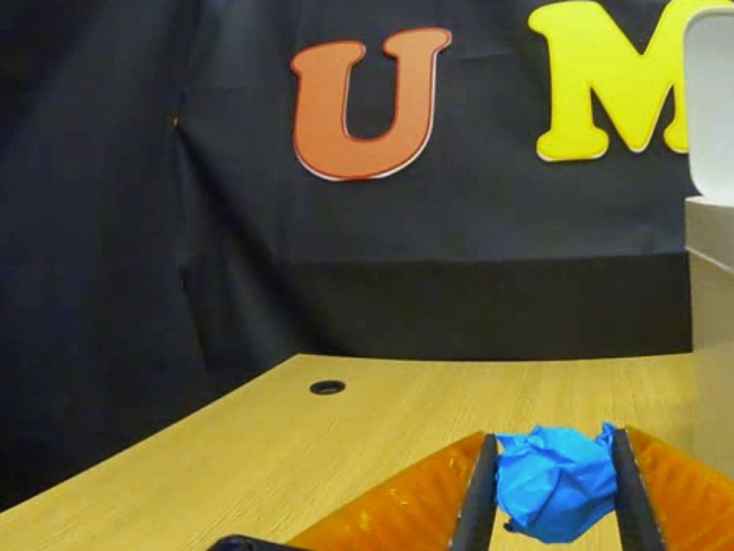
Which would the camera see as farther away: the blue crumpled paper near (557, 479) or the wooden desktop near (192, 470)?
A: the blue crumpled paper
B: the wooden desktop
B

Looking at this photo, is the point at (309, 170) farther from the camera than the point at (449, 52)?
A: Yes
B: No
A

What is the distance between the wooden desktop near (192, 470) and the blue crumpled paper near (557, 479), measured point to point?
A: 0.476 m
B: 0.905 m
A

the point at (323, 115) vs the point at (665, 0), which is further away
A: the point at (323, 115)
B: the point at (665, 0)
A

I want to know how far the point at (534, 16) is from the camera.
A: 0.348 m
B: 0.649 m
B

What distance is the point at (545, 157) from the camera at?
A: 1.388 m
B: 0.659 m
B

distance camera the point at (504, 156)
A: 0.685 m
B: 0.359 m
A

